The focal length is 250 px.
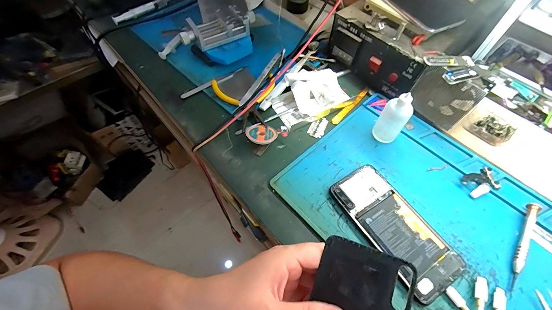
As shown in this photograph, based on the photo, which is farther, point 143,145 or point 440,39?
point 143,145

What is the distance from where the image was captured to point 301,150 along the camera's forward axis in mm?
366

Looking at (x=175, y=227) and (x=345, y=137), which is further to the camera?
(x=175, y=227)

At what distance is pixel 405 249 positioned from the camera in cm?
28.8

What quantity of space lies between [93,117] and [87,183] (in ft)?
1.002

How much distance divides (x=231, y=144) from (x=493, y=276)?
351 mm

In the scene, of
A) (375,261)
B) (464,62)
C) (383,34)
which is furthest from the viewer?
(383,34)

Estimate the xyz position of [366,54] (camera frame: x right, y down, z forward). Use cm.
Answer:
(14.3, -15.9, 39.5)

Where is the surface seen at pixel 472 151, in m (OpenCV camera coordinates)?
(0.283, -0.005, 0.363)

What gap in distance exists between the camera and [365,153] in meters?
0.363

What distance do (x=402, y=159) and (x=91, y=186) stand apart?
125.6 centimetres

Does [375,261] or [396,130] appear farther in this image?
[396,130]

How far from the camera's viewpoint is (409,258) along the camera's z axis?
28.2 centimetres

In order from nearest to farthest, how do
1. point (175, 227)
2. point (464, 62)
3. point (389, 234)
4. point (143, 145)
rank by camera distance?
point (389, 234) < point (464, 62) < point (175, 227) < point (143, 145)

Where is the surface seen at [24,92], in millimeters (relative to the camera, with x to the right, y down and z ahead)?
(-731, -183, 725)

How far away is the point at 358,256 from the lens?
0.690ft

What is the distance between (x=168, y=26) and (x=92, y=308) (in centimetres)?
49.5

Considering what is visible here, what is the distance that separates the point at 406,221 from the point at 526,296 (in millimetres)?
135

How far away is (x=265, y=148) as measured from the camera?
1.208 ft

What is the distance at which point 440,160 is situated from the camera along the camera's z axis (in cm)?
35.7

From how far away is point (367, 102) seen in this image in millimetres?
412

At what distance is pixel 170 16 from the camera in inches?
20.56

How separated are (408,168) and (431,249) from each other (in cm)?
11.0
